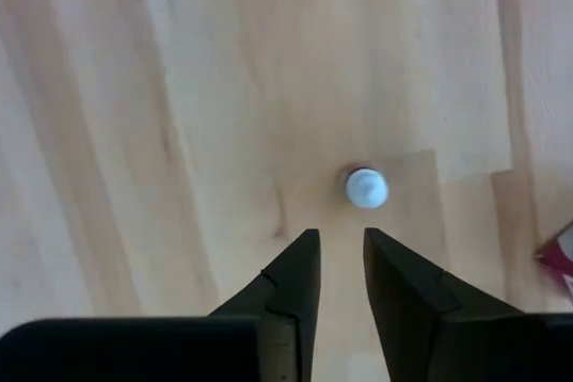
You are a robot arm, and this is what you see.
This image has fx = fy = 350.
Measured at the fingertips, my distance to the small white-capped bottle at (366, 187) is 5.4 centimetres.
